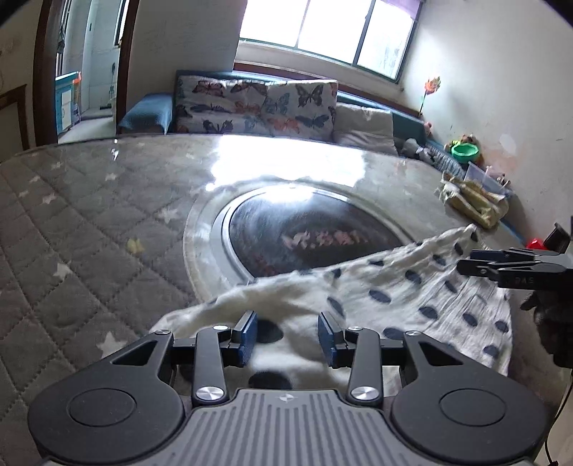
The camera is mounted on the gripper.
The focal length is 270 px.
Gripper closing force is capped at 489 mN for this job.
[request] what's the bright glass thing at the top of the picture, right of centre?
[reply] Window
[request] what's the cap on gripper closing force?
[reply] The closing force is capped at 489 mN.
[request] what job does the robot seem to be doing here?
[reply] It seems to be spreading out or folding a spotted cloth.
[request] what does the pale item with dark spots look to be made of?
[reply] It looks like soft fabric.
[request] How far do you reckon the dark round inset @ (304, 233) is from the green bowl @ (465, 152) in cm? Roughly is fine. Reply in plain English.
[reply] Going straight from the dark round inset @ (304, 233) to the green bowl @ (465, 152) covers 229 centimeters.
